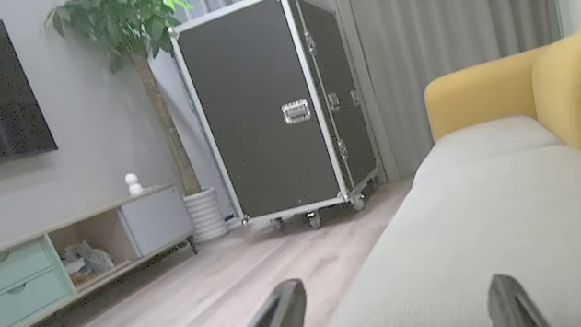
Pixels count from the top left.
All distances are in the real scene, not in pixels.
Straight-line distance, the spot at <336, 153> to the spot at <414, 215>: 5.6 ft.
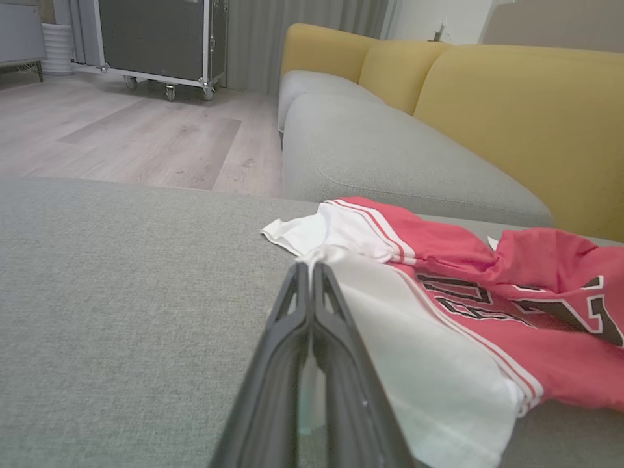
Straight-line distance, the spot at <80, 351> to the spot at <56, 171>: 4.2 ft.
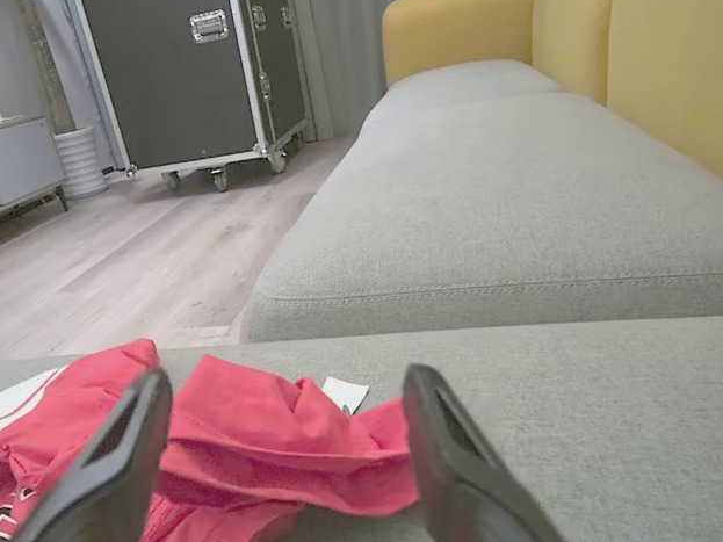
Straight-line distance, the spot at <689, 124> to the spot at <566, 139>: 0.6 ft.
